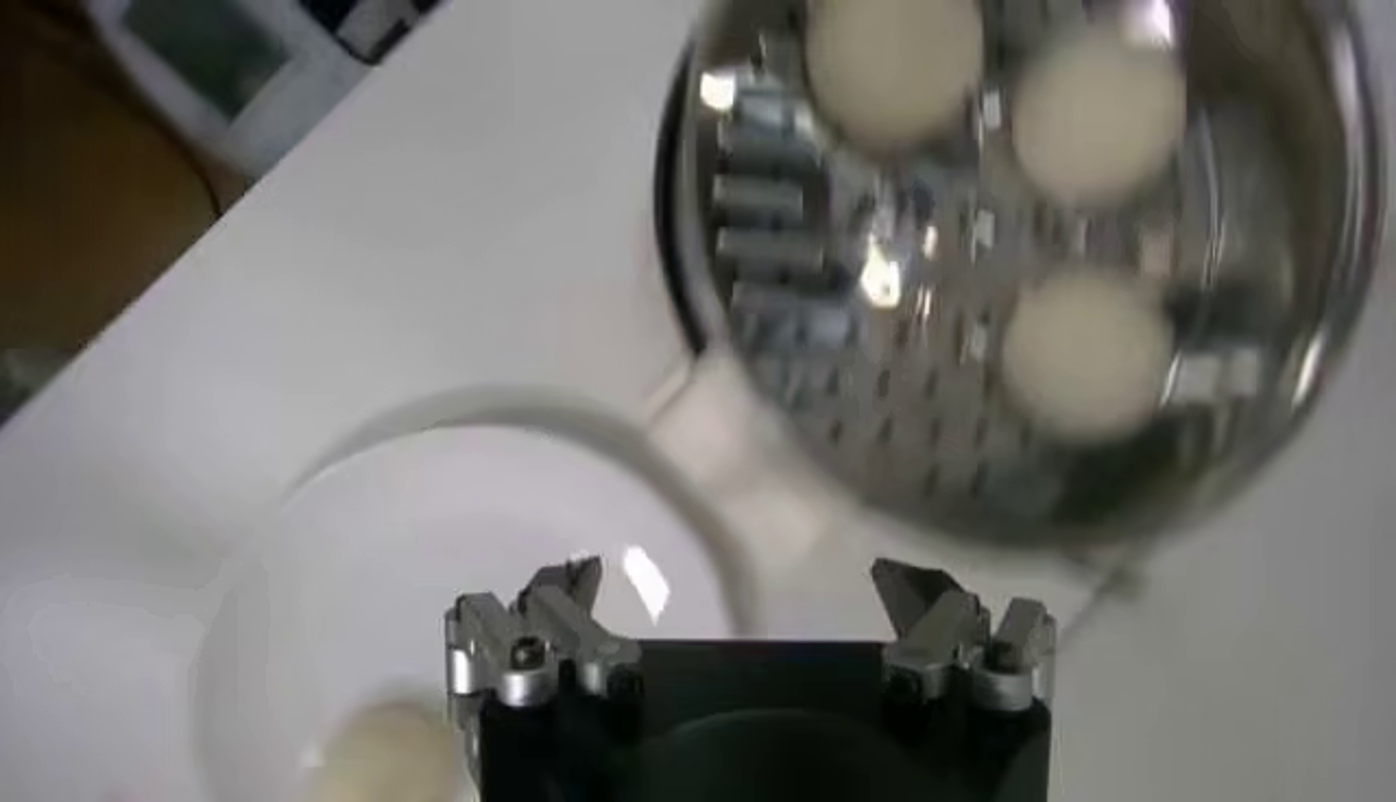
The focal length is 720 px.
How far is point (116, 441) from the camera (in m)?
0.41
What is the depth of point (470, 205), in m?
0.44
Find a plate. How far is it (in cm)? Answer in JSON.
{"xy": [443, 513], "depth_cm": 43.2}
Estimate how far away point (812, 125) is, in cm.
32.2
